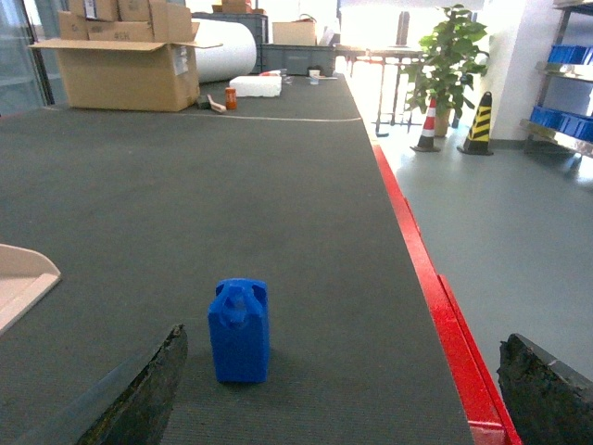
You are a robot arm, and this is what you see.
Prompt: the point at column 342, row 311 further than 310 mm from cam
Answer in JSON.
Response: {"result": true}

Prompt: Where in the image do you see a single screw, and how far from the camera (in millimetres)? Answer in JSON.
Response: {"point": null, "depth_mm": null}

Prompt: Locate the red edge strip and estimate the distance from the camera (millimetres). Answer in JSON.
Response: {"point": [435, 306], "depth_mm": 425}

